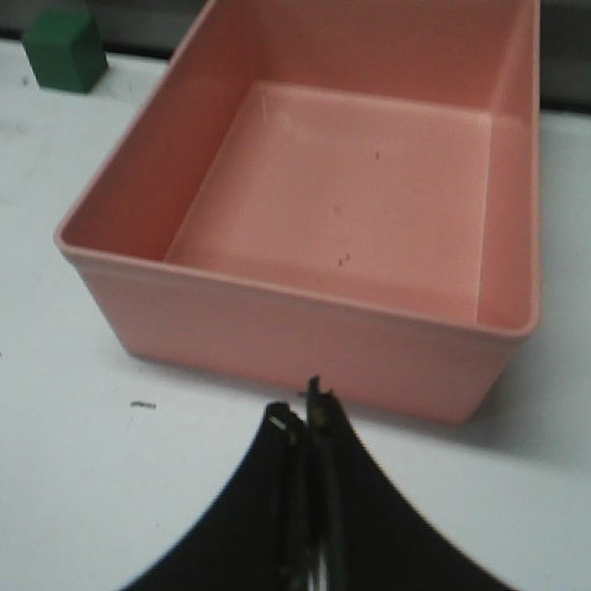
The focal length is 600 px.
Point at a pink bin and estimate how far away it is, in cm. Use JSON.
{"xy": [314, 206], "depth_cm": 46.6}
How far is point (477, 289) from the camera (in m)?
0.413
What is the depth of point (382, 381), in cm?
32.7
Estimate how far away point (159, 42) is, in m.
0.584
